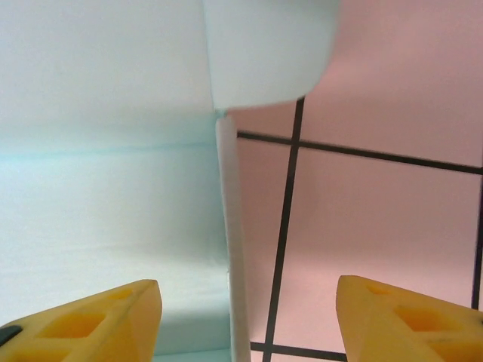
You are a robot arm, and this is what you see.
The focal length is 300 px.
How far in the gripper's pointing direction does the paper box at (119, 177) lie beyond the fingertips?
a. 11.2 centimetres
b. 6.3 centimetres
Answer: b. 6.3 centimetres
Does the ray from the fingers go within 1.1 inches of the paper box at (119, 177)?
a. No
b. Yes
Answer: a. No
